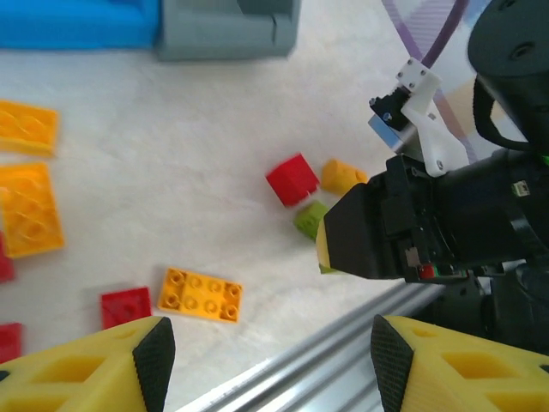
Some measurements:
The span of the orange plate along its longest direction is sixty-three millimetres.
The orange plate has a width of thirty-two millimetres.
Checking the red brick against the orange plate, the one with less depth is the orange plate.
